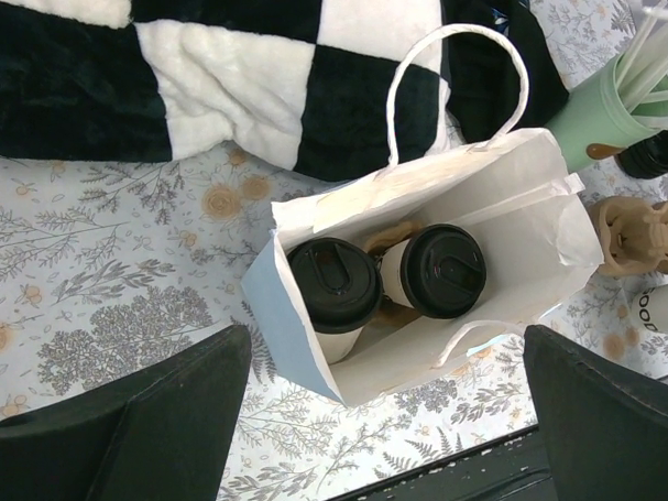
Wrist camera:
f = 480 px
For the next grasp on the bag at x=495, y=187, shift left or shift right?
right
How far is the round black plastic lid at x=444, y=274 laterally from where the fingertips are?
right by 4.5 cm
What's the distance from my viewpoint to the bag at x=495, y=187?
approx. 40.6 cm
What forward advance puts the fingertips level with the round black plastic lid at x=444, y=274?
approx. 19.4 cm
